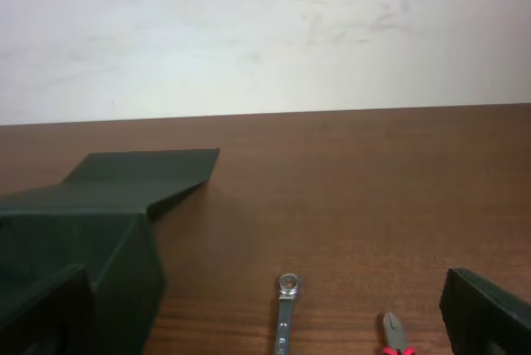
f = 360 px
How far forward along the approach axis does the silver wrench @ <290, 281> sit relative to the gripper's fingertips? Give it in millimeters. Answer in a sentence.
To be level with the silver wrench @ <290, 281>, the gripper must still advance 180 mm.

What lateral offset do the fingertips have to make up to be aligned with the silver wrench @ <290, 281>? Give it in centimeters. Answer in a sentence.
Lining my fingers up with the silver wrench @ <290, 281> takes a sideways move of 2.1 cm right.

